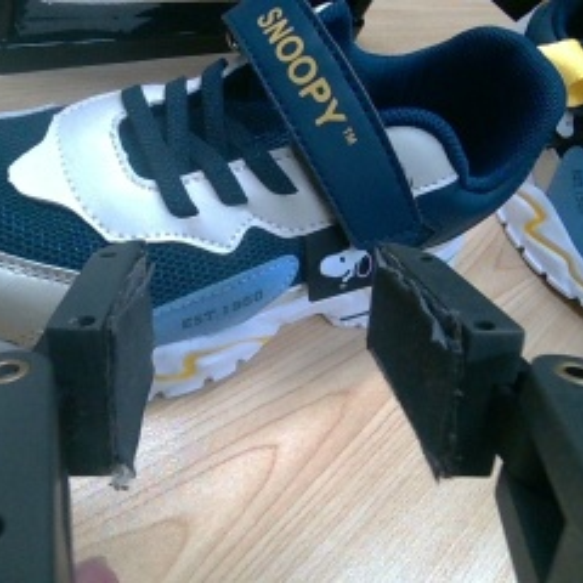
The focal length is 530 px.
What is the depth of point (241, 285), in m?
0.142
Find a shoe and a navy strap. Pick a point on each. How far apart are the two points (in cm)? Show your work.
Shoe: pixel (329, 149), depth ≈ 13.8 cm
Navy strap: pixel (282, 40), depth ≈ 13.7 cm
Offset in the image plane ≈ 3.1 cm
Depth offset = 13.8 - 13.7 = 0.1 cm
Total distance = sqrt(offset in the image plane^2 + depth offset^2) = sqrt(3.1^2 + 0.1^2) = 3.1 cm
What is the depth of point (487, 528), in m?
0.191
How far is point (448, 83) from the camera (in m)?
0.171
